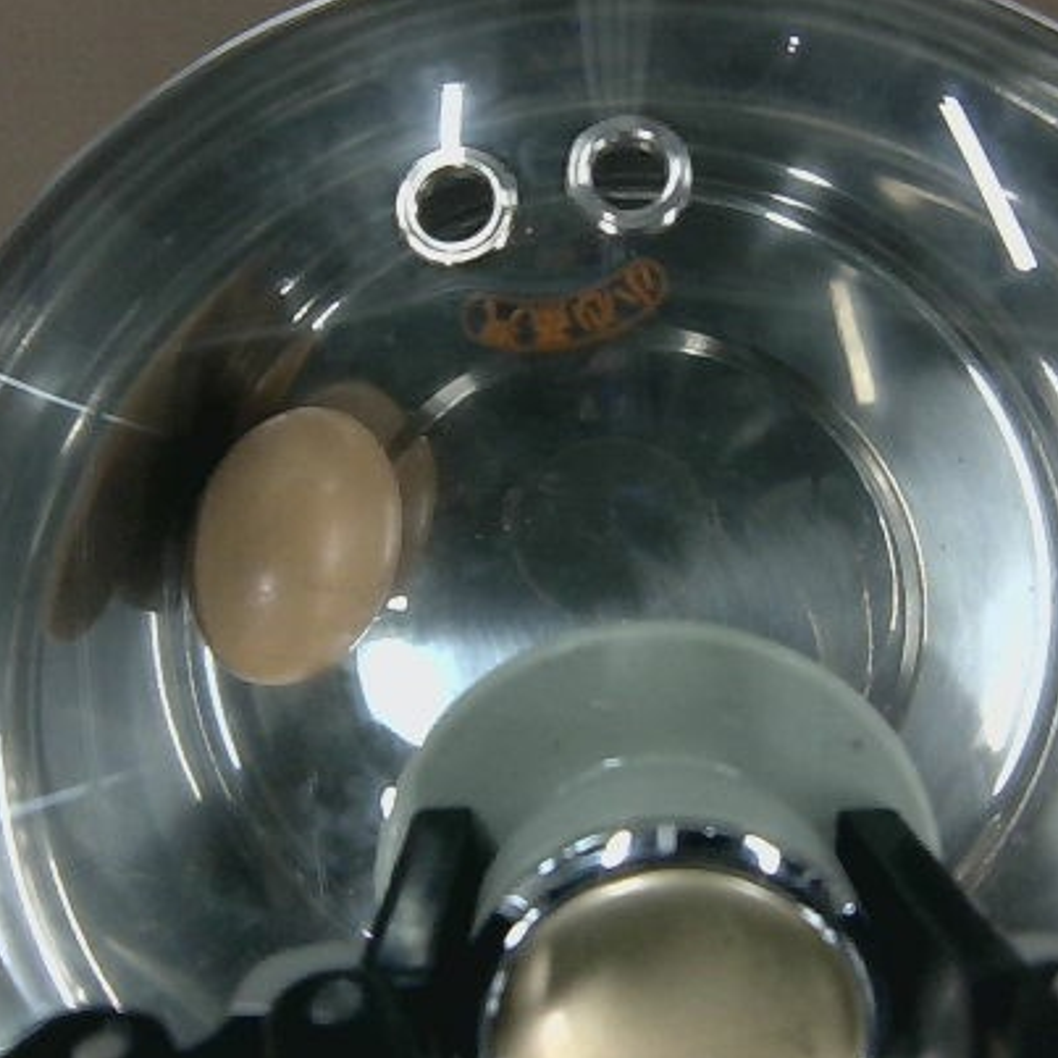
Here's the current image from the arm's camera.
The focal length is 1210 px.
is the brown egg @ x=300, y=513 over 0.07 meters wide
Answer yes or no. No.
